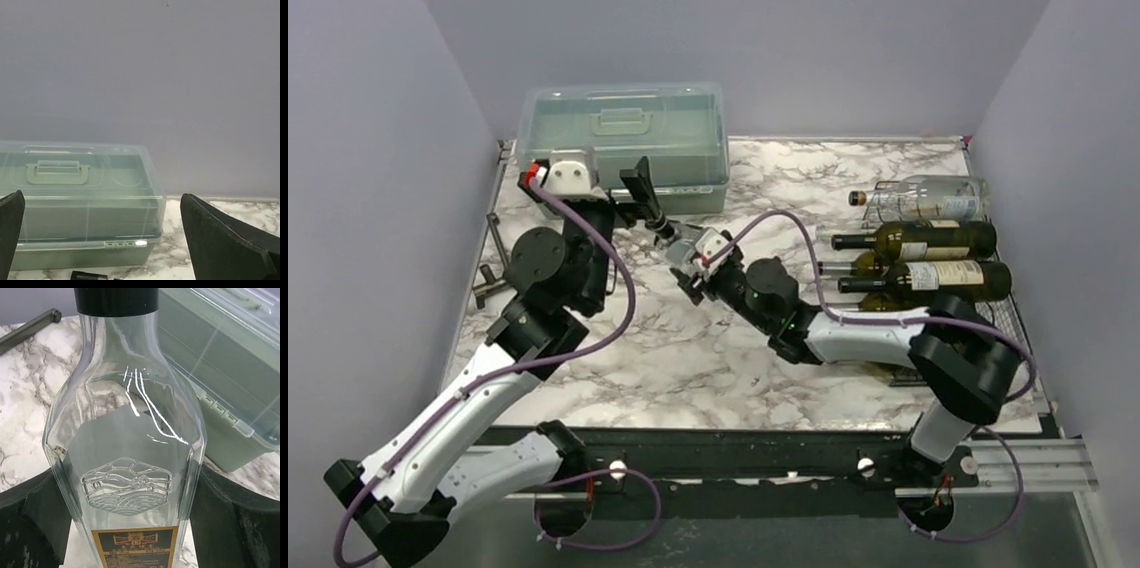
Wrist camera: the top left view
In image terms, is the plastic box at pixel (51, 203) left of the end effector?
yes
By how much should the gripper move forward to bring its tips level with the plastic box at pixel (51, 203)? Roughly is fine.
16 centimetres
